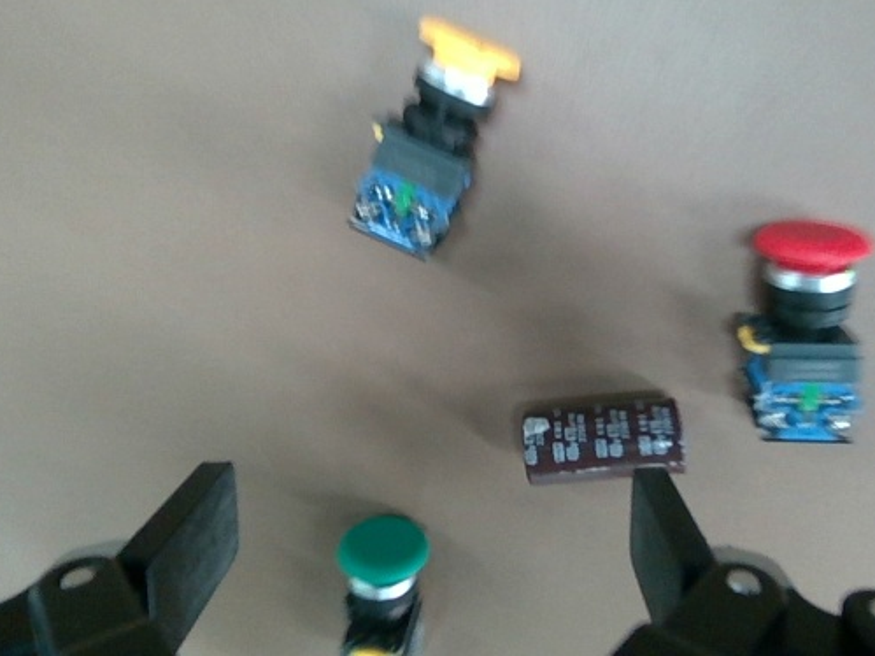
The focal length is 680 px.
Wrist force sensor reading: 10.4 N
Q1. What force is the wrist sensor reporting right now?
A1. The wrist force sensor reads 10.4 N.

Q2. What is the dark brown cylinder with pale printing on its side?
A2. It looks like an electrolytic capacitor.

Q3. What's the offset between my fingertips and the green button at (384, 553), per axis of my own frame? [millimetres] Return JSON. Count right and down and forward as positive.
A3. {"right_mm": -30, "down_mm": 85, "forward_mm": 109}

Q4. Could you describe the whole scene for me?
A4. Several electrical components are spread out on a plain, light greyish-brown surface, including push-button and selector switches and a dark cylinder with pale printing. Two black gripper fingers reach in from the lower corners. The image is slightly blurry, and the objects cast soft shadows.

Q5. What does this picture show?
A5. It shows a robot gripper's view of a few electrical switches and a dark cylindrical component lying on a plain surface.

